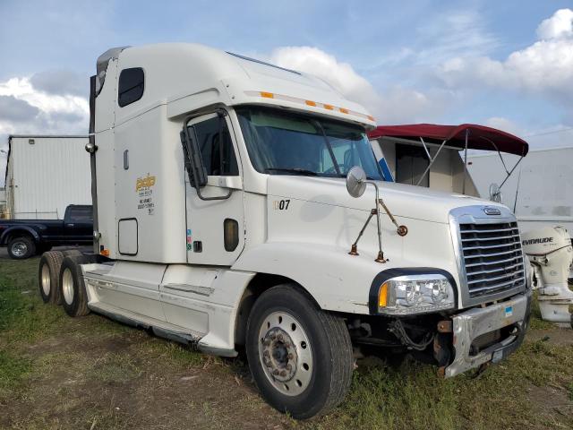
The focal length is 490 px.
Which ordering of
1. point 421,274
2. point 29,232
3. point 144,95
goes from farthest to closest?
point 29,232 → point 144,95 → point 421,274

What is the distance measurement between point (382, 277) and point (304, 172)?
1.56 meters

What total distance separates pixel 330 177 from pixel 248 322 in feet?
4.85

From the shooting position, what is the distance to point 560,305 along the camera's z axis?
21.1 feet

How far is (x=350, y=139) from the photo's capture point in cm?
508

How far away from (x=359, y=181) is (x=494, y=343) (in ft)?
5.71

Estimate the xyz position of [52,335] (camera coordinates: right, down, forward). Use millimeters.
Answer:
(-3006, 1546, 6324)

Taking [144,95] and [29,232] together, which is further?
[29,232]

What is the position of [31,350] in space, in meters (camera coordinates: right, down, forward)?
(-2.91, 1.55, 5.63)

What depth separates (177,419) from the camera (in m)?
3.79

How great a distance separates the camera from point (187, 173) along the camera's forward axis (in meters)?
4.95

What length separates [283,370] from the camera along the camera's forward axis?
12.3ft

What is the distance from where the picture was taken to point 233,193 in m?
4.48

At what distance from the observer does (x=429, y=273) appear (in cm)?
320

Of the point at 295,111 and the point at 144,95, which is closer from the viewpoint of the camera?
the point at 295,111

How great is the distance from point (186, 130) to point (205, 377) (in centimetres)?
237

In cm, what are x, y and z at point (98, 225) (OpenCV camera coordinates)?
(-257, 14, 675)

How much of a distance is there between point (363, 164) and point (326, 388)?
241cm

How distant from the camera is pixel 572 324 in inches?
247

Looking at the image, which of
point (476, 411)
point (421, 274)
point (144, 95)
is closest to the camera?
point (421, 274)

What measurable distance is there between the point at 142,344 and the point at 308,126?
10.5 feet

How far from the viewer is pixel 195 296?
183 inches

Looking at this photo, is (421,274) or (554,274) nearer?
(421,274)
